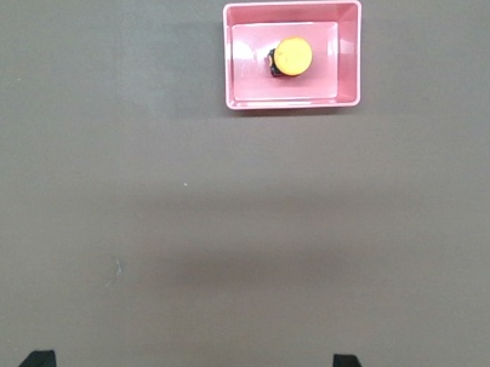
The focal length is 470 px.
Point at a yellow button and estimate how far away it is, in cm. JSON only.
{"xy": [292, 55], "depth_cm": 48.5}
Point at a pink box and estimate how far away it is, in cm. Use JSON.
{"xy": [292, 11], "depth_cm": 51.4}
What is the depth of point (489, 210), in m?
0.599
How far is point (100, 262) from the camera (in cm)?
61.0
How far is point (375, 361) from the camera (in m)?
0.634
